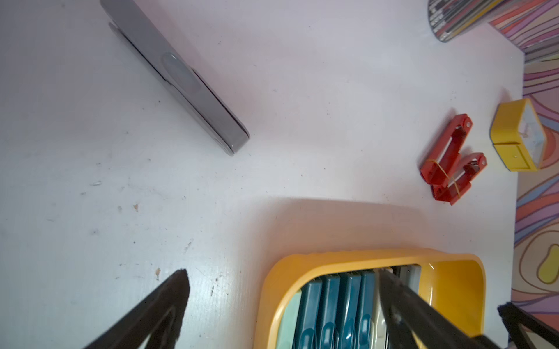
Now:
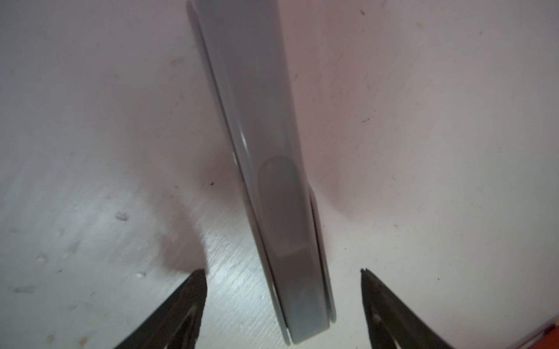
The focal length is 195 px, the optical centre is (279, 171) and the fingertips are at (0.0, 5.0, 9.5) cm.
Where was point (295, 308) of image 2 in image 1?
[224, 129]
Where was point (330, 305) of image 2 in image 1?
[243, 128]
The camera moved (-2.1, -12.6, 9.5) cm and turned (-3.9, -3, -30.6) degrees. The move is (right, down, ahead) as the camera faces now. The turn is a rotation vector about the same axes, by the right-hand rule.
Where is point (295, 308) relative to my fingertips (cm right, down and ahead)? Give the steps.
In image 1: (224, 129)
Lens distortion: small
Without the rotation = (224, 129) rotated by (3.9, 3, 30.6) degrees = (266, 96)
Disparity in y = 96 - 308 = -212 px
Pixels from centre = 96 - 171 = -75 px
Depth = (focal length × move down - pixels from centre × move ahead) / disparity = (195 × (-12.6) - (-75) × 9.5) / (-212) = (-2457 - (-712.5)) / (-212) = -1744.5 / (-212) = 8.2 cm
Right of the camera ≈ 0.7 cm
Down from the camera ≈ 5.4 cm
From the fingertips = (right, down, depth) - fingertips = (0.7, 5.4, 8.2) - (0.0, 5.0, 9.5) = (0.7, 0.4, -1.3) cm
Between the fingers? yes
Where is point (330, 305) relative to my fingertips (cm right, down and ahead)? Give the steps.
In image 1: (243, 128)
Lens distortion: small
Without the rotation = (243, 128) rotated by (3.9, 3, 30.6) degrees = (283, 105)
Disparity in y = 105 - 305 = -200 px
Pixels from centre = 105 - 171 = -66 px
Depth = (focal length × move down - pixels from centre × move ahead) / disparity = (195 × (-12.6) - (-66) × 9.5) / (-200) = (-2457 - (-627)) / (-200) = -1830 / (-200) = 9.2 cm
Right of the camera ≈ 2.4 cm
Down from the camera ≈ 5.9 cm
From the fingertips = (right, down, depth) - fingertips = (2.4, 5.9, 9.2) - (0.0, 5.0, 9.5) = (2.4, 0.9, -0.3) cm
Between the fingers? maybe
